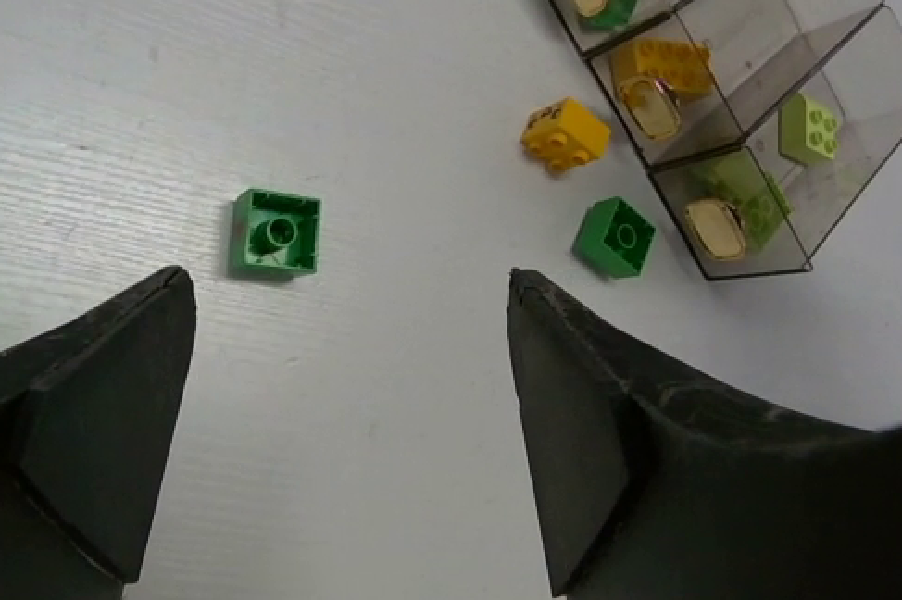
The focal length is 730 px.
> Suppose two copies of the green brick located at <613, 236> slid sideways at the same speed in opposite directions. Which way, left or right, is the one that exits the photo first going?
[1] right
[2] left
[1] right
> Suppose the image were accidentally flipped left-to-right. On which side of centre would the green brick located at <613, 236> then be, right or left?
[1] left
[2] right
[1] left
